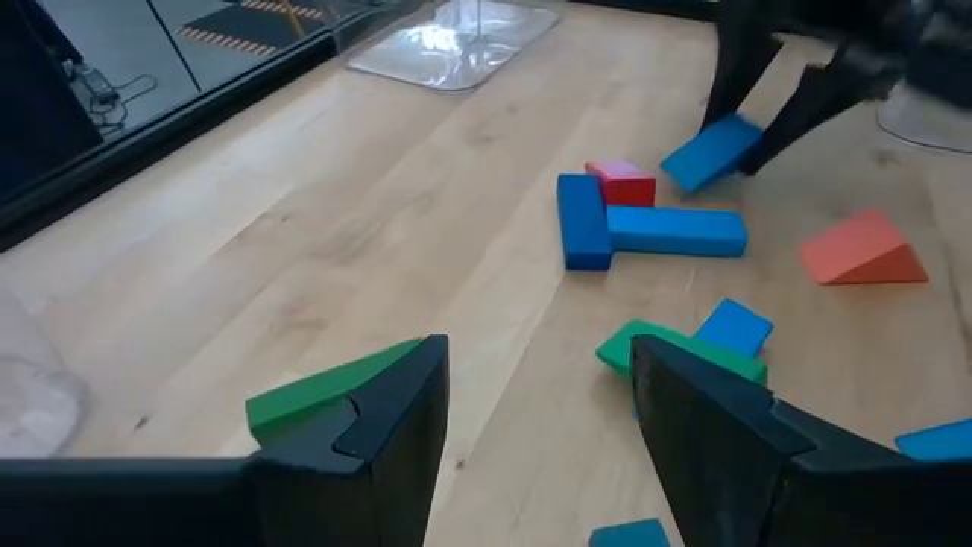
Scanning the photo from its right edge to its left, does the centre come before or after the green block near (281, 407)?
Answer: before
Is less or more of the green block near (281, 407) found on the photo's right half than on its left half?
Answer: less
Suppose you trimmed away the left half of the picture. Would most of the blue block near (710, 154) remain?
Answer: yes
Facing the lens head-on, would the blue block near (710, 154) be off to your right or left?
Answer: left
